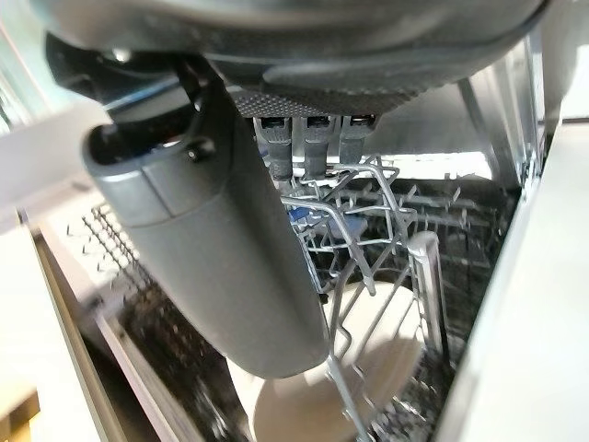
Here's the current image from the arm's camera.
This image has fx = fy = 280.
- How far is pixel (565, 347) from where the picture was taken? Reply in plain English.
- 216 millimeters, roughly.
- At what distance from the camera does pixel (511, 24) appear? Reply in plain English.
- 51 millimeters.
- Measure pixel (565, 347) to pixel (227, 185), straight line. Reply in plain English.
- Best guess: 295 millimeters.
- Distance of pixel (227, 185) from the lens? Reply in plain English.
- That's 57 millimeters.
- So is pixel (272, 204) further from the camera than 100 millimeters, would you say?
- No
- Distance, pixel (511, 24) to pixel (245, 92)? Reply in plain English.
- I get 55 millimeters.
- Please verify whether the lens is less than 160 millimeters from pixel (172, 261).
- Yes
